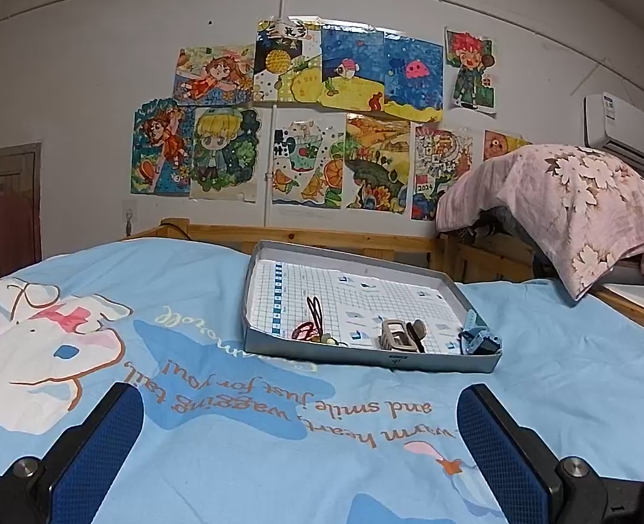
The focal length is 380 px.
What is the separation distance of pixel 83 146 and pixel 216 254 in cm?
114.9

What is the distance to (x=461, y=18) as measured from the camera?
1.331 meters

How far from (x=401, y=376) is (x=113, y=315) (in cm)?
34.0

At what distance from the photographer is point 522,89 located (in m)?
1.418

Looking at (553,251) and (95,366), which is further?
(553,251)

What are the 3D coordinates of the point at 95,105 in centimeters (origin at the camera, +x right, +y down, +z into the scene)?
(-92.3, -66.1, 126.0)

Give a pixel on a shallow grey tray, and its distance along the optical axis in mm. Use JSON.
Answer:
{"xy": [368, 358], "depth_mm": 440}

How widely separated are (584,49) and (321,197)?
167.0 cm

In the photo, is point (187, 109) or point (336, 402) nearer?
point (336, 402)

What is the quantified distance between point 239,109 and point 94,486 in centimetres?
143.9

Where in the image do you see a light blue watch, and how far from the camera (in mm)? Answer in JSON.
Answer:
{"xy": [477, 337], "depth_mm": 503}

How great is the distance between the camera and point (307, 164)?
1.398 m

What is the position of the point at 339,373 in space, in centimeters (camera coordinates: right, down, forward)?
(2.0, 12.6, 41.5)

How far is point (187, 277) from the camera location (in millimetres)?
521

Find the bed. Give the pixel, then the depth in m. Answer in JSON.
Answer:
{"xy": [246, 465], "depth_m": 0.226}

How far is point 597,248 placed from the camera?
66.1cm

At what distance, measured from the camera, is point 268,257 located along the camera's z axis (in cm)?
64.2

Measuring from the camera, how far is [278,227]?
143.1 cm

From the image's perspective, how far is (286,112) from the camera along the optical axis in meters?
1.353
